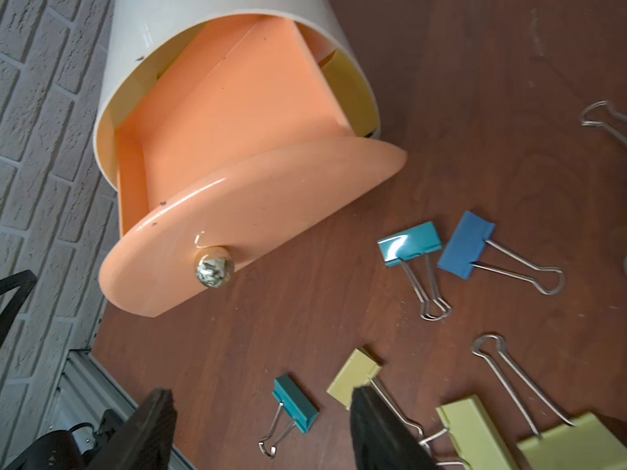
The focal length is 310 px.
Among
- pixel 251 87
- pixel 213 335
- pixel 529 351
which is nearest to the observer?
pixel 251 87

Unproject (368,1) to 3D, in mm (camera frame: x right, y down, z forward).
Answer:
(71, -294, 429)

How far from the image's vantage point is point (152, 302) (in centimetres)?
18.4

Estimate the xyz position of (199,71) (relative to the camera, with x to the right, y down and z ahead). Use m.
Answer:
(-0.093, -0.124, 0.236)

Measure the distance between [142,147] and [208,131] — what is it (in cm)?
9.4

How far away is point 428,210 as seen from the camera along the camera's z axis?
1.058 ft

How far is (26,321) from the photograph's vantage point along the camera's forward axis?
1.664 feet

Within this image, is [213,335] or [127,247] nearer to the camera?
[127,247]

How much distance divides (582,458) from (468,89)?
0.948 ft

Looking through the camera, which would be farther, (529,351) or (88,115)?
(88,115)

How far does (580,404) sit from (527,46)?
0.925 ft

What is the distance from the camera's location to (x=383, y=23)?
407 mm

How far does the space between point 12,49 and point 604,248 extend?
0.807 metres

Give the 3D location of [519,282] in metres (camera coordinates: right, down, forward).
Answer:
(0.161, 0.035, 0.275)

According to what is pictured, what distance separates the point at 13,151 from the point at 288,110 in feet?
1.911

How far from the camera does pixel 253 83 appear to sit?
215 millimetres

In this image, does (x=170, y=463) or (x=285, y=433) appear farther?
(x=285, y=433)

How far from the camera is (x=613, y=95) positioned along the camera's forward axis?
28.0cm

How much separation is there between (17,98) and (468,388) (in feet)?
2.460

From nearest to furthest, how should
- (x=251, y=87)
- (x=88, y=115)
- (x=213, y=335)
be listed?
(x=251, y=87) → (x=213, y=335) → (x=88, y=115)

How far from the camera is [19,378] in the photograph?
507 millimetres

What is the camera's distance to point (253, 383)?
363mm

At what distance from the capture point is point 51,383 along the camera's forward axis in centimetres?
55.6
